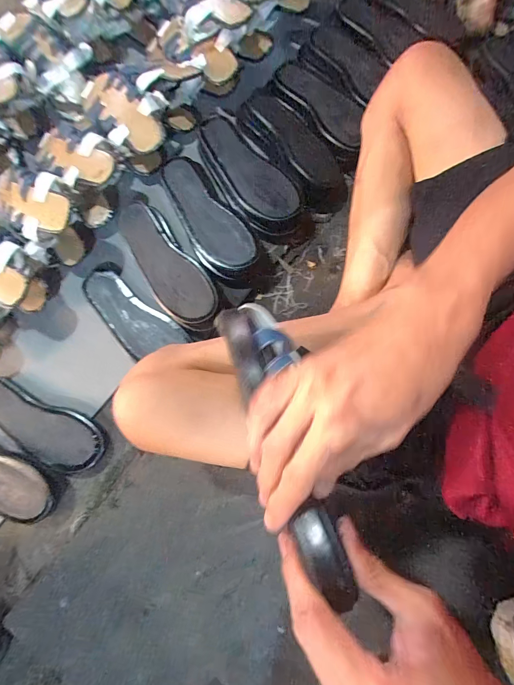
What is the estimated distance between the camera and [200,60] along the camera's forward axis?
62.9 centimetres

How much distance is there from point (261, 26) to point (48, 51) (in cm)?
43.4

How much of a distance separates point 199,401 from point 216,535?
298mm

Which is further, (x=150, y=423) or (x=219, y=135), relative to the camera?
(x=219, y=135)

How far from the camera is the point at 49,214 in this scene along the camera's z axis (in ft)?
1.76

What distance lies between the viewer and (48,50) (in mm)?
640

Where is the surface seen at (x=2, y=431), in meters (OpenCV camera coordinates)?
(-0.437, 0.153, 0.558)

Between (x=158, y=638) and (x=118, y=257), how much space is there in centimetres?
63.7

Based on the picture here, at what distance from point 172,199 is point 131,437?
0.42m

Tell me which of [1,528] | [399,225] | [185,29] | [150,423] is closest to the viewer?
[150,423]

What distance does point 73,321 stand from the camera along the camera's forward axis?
0.61m

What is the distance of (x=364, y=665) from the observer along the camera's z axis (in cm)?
16.7

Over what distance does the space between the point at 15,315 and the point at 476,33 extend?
43.88 inches

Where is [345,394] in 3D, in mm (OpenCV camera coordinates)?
(52, 31, 192)

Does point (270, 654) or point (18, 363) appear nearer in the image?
point (270, 654)

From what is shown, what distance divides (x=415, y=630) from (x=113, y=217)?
68.6cm

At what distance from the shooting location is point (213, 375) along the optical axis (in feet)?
1.25

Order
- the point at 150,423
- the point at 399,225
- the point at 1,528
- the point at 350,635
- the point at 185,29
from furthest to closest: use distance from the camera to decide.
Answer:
1. the point at 185,29
2. the point at 1,528
3. the point at 399,225
4. the point at 150,423
5. the point at 350,635

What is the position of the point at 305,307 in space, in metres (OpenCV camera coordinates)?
(0.088, -0.064, 0.596)

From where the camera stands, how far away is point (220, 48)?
25.07 inches

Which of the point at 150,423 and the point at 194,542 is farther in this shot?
the point at 194,542

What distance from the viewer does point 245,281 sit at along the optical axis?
58.8 cm

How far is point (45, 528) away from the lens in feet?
1.78
